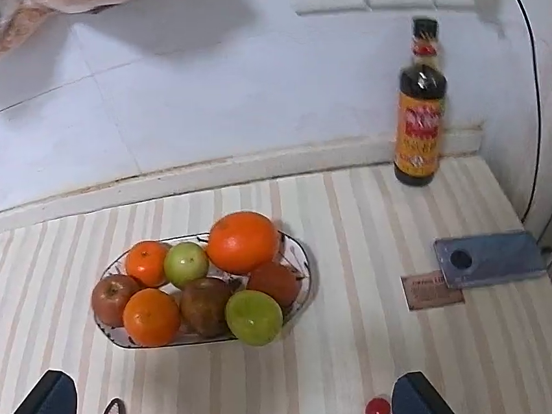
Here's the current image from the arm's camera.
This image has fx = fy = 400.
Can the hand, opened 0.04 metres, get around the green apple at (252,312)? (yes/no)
No

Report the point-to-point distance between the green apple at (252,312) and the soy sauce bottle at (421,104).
Close to 0.328 metres.

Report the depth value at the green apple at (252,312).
Maybe 0.399 metres.

